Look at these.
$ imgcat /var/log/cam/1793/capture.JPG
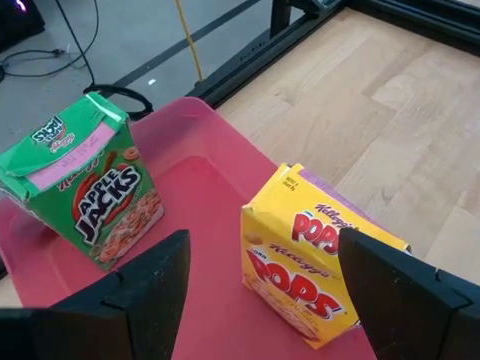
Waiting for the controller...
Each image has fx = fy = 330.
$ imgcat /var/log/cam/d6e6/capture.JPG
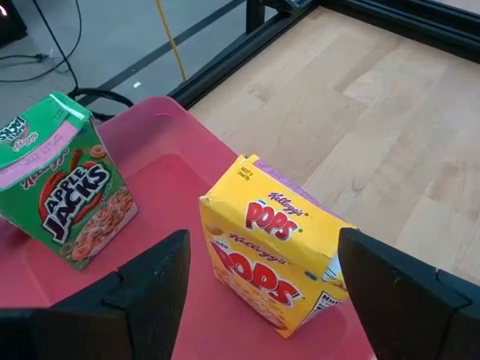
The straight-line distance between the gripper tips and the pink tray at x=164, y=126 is 22.4 cm.
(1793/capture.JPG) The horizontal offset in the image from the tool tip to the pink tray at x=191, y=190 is 5.0 cm left.
